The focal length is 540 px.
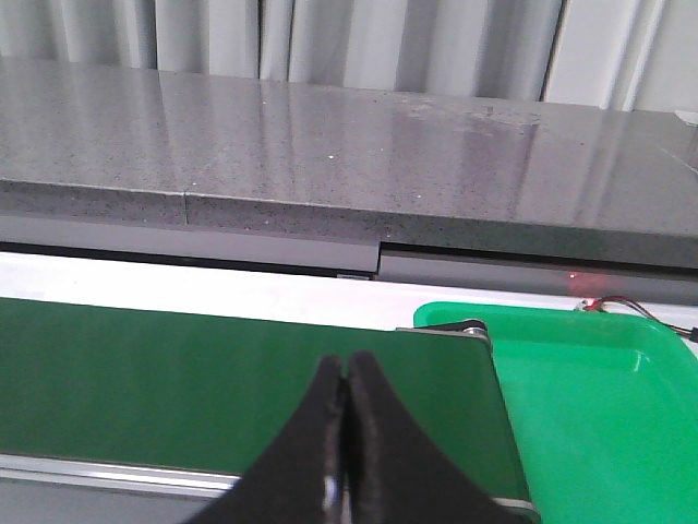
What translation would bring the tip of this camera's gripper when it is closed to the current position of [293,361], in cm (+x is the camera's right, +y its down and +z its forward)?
(-4.1, 5.1, 28.0)

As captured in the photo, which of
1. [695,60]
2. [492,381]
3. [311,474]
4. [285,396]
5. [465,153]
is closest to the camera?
[311,474]

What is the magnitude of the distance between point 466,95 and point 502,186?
50.3 cm

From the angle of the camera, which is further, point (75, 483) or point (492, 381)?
point (492, 381)

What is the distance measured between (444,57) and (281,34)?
0.34 metres

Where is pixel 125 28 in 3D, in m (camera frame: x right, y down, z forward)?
(-0.449, -0.451, 1.110)

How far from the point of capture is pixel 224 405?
1.168 feet

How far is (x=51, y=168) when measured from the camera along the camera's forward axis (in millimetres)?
627

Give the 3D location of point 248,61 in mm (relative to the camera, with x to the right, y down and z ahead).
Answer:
(-199, -385, 1107)

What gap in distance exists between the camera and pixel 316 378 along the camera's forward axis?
0.323 ft

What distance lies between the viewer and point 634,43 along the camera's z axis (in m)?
1.06

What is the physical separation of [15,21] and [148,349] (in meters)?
1.05

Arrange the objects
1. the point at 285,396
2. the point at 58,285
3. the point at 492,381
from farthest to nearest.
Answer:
1. the point at 58,285
2. the point at 492,381
3. the point at 285,396

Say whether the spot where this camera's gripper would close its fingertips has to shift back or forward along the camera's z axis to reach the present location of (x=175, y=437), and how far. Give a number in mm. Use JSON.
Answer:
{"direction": "forward", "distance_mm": 214}

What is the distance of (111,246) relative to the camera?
636 millimetres

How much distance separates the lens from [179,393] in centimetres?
36.2

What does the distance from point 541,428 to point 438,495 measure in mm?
430

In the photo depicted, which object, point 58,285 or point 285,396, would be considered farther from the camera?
point 58,285

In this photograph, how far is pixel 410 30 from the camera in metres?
1.08

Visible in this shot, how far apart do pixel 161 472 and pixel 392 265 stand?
37.5 cm

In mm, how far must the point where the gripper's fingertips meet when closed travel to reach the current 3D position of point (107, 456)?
261

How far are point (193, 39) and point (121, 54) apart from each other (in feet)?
0.53

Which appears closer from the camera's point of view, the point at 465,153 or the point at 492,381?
the point at 492,381

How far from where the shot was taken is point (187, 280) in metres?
0.61

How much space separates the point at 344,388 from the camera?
0.09m

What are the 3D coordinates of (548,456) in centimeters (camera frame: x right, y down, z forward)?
(15.8, 16.2, 42.3)

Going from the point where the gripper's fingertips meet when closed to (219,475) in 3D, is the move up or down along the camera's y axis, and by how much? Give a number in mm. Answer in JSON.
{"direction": "down", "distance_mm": 98}
